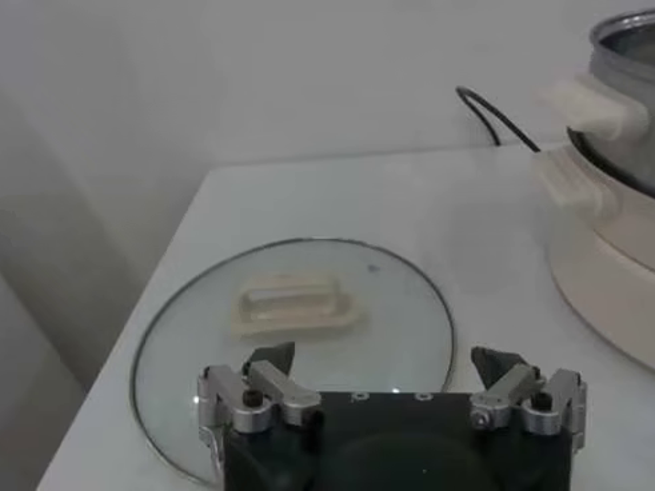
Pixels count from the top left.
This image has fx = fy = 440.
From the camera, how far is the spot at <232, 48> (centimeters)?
60.1 cm
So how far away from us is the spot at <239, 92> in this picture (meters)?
0.635 m
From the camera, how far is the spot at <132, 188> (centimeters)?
71.6 cm
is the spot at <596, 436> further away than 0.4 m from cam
no
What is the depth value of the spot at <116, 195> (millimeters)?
723 mm
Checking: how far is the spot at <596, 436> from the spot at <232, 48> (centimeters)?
59.7 cm
